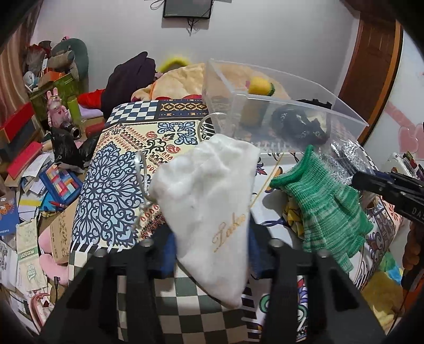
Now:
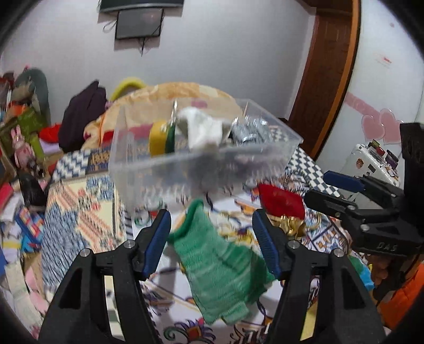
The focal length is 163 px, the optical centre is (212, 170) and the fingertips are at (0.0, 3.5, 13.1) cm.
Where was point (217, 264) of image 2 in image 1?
[335, 207]
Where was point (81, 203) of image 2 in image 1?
[151, 145]
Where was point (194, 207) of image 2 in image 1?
[309, 151]
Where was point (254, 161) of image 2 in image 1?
[334, 133]
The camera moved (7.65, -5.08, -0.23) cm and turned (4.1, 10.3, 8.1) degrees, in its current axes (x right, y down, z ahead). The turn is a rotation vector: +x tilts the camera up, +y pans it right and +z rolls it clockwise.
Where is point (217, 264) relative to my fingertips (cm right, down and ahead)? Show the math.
Same point in image 1: (335, 207)
Lens distortion: too large to triangulate
Depth ≈ 11.4 cm
Right of the camera ≈ 0.4 cm
Down from the camera ≈ 7.4 cm
Offset = (right, down, depth) - fingertips = (0.4, 7.4, 11.4) - (0.0, 3.5, 13.1) = (0.4, 3.9, -1.7) cm
Between the fingers? no
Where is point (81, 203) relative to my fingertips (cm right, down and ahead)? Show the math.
Same point in image 1: (151, 145)
Lens distortion: too large to triangulate
Depth ≈ 17.0 cm
Right of the camera ≈ -18.3 cm
Down from the camera ≈ 4.6 cm
Offset = (right, down, depth) - fingertips = (-18.3, 4.6, 17.0) - (0.0, 3.5, 13.1) = (-18.3, 1.1, 3.9) cm
Between the fingers? no
